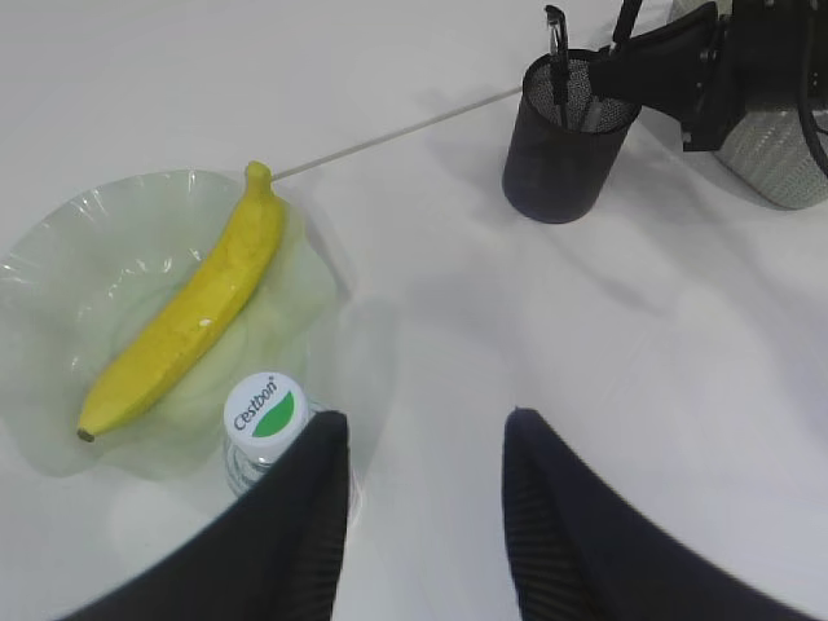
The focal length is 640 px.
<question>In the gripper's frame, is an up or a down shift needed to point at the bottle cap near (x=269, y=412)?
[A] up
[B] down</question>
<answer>B</answer>
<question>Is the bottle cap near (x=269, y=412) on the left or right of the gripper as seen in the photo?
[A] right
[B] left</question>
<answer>B</answer>
